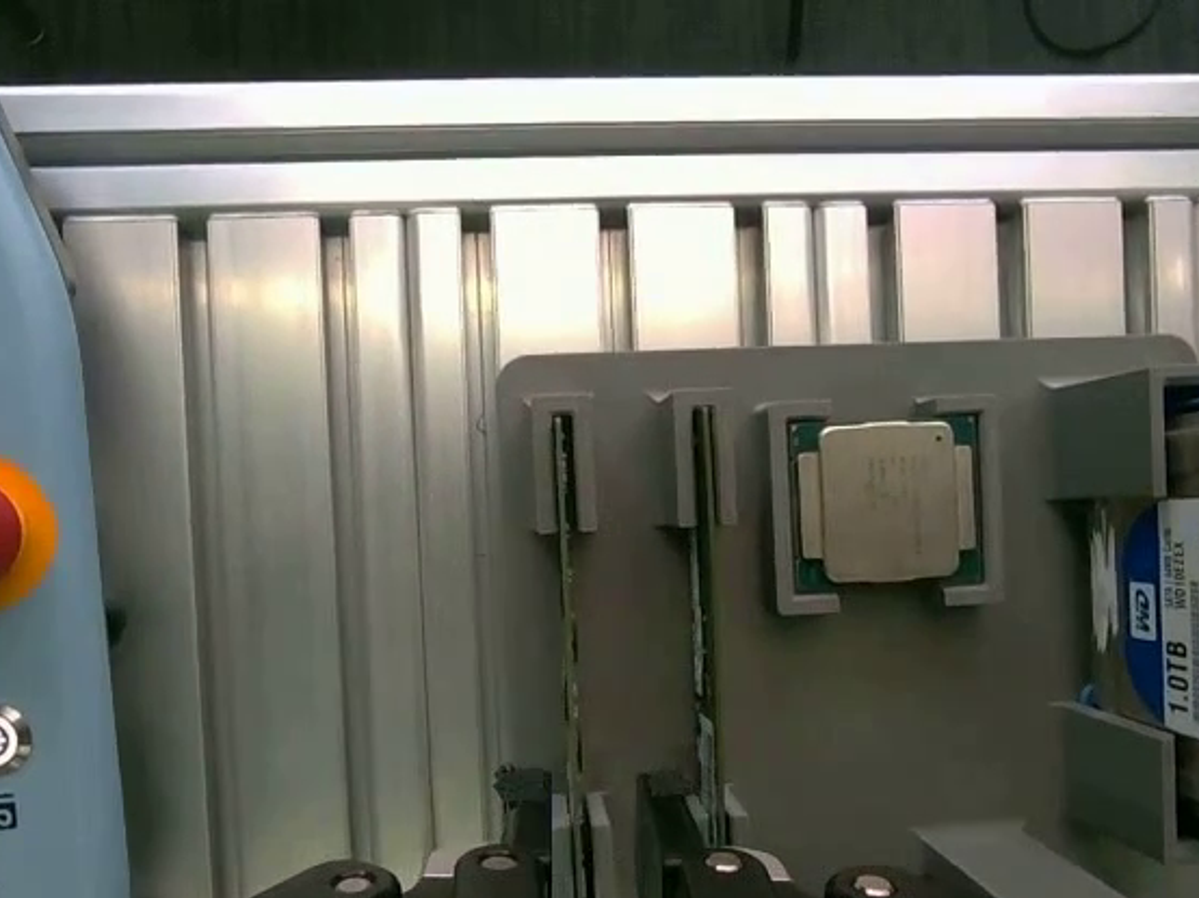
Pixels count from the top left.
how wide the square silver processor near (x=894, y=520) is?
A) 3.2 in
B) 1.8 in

B) 1.8 in

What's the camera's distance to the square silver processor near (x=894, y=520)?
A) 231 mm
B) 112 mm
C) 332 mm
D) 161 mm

A) 231 mm

